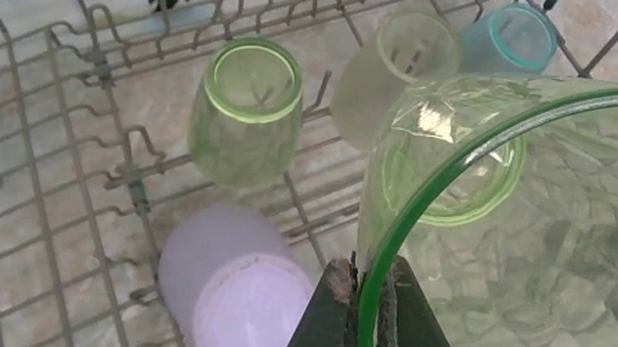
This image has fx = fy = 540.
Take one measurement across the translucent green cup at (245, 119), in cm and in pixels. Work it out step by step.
Real size ~ 11.1 cm
Opposite edges: (232, 187), (262, 39)
Size in the image = sqrt((262 - 232)**2 + (187 - 39)**2) = 151 px
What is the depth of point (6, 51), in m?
0.473
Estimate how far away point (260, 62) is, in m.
0.357
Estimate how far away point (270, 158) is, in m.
0.380
